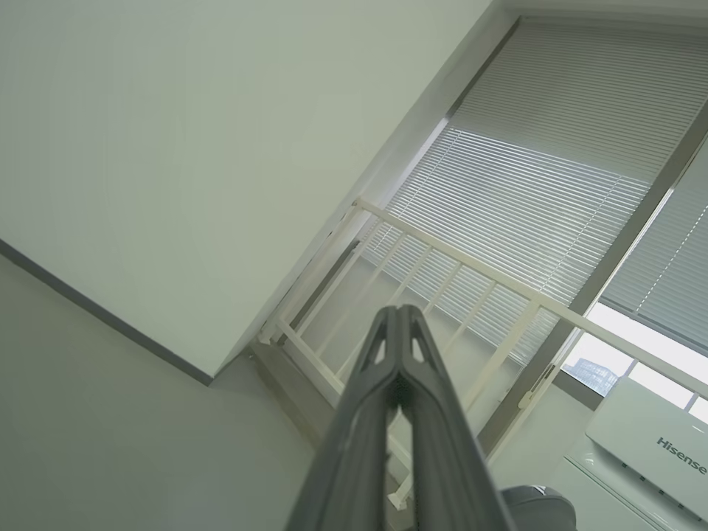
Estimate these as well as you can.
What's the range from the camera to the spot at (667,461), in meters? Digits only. 0.340
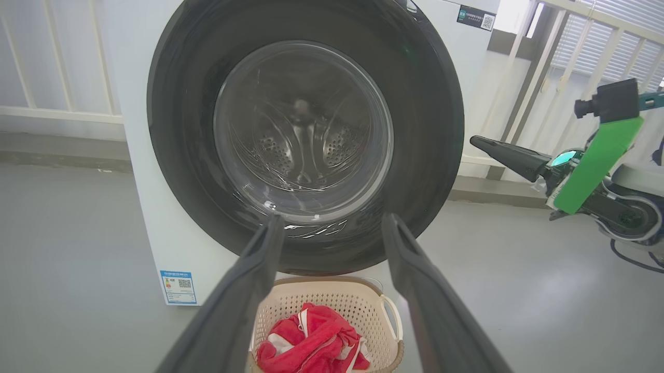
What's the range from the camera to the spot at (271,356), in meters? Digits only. 0.452
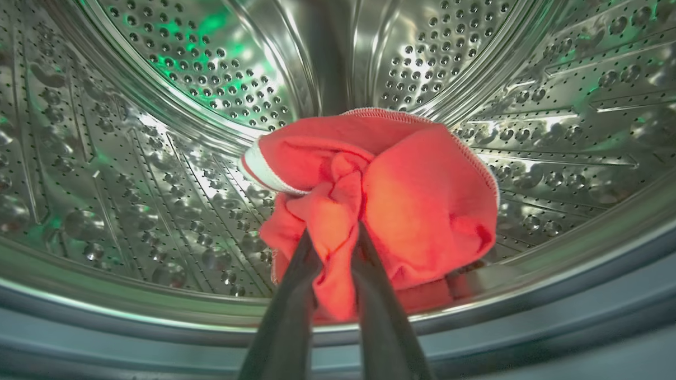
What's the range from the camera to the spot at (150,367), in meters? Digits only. 0.136
